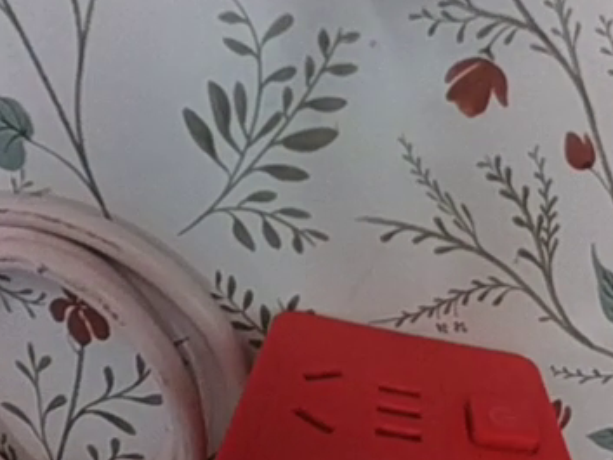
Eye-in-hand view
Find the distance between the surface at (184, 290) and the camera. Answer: 5.0 in
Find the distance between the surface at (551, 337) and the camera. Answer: 4.8 in
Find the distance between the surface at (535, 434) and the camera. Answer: 3.7 in
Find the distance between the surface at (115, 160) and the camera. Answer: 4.9 in
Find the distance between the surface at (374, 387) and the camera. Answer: 4.1 in
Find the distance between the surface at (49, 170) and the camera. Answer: 5.0 in
